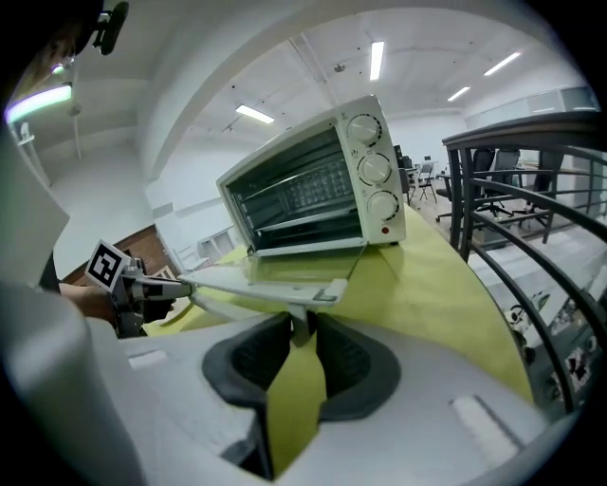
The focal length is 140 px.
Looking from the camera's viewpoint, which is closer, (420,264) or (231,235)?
(420,264)

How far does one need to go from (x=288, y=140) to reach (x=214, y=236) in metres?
3.13

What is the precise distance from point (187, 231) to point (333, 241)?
3.42 m

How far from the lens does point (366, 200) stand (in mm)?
230

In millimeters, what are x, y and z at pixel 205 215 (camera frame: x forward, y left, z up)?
(2979, 2323, 634)

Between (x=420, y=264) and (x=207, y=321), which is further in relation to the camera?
(x=207, y=321)

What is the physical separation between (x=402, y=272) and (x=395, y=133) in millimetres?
6810

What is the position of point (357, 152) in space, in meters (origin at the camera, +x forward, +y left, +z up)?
(0.199, -0.086, 0.145)

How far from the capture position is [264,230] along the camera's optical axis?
429 millimetres

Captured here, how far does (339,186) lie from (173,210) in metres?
3.25

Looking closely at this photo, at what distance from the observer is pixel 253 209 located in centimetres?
44.6

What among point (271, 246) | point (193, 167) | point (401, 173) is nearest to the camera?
point (271, 246)

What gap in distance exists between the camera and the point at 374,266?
243 millimetres

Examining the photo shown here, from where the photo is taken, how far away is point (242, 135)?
3807 millimetres

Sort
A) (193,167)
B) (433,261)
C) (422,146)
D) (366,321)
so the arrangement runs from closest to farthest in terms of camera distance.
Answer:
(366,321), (433,261), (193,167), (422,146)

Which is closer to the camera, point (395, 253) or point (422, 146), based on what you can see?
point (395, 253)

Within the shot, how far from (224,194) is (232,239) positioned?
3570mm

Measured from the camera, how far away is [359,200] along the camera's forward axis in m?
0.24

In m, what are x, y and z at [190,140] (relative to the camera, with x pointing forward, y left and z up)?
(2.464, 2.731, 2.480)

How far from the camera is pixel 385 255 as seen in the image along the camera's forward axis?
25.7 cm

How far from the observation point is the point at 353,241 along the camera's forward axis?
284 mm

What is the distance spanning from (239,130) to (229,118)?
32.54 inches

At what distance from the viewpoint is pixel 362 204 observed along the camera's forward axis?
237 millimetres
